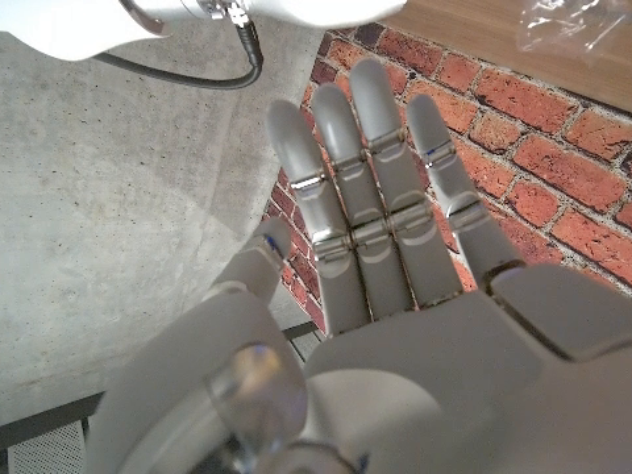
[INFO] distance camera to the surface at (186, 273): 123 cm
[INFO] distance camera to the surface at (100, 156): 85 cm
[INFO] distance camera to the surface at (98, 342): 118 cm
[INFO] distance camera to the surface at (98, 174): 87 cm
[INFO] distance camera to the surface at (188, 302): 133 cm
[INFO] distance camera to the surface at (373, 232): 12 cm
